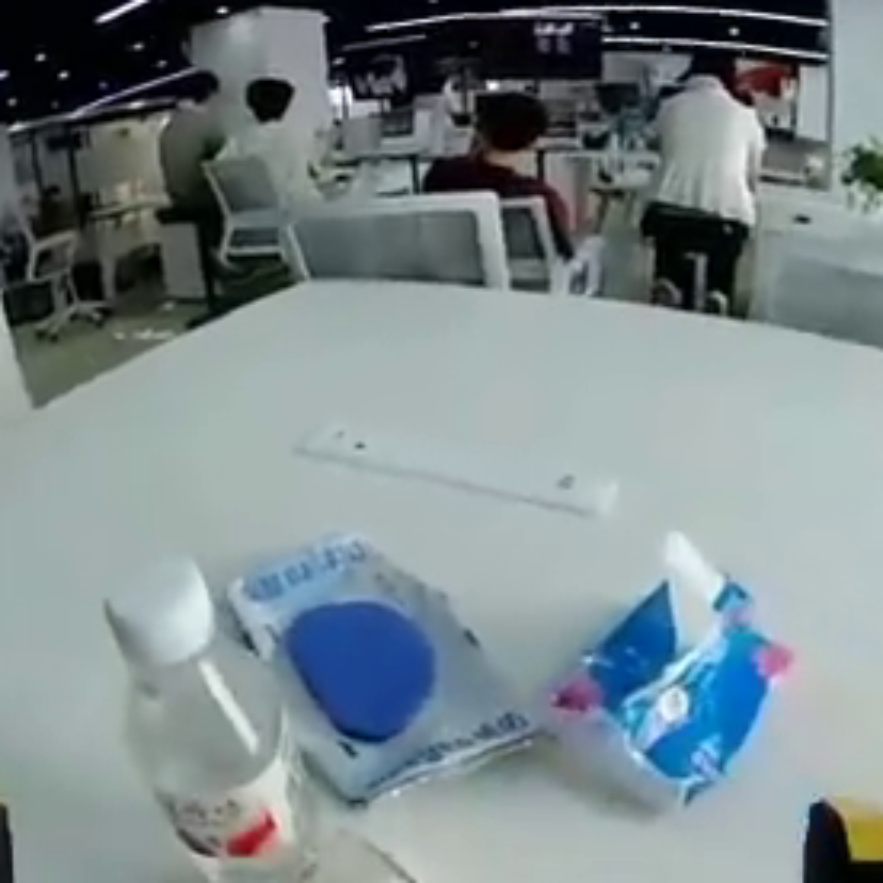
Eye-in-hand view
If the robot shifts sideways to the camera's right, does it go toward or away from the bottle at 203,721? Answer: away from
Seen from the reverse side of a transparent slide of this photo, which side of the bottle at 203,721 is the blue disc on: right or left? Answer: left
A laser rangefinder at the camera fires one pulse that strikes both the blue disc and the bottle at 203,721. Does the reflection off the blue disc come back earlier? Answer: no
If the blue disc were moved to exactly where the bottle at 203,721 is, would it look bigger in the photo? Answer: yes
